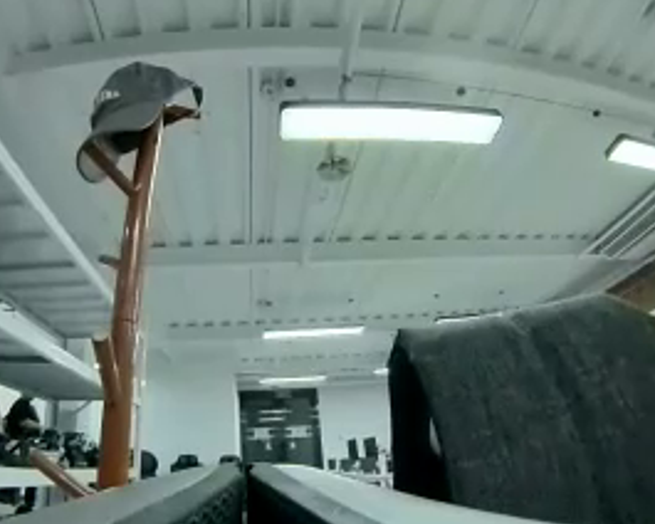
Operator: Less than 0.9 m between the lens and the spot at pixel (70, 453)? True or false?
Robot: False.
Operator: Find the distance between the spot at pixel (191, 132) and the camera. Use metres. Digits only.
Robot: 2.10
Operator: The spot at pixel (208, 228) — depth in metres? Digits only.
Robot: 2.97
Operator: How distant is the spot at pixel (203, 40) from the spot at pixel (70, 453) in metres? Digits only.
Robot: 1.97
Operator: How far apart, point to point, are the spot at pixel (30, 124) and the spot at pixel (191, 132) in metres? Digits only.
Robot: 0.99
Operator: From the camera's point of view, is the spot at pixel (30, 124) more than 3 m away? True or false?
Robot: False.
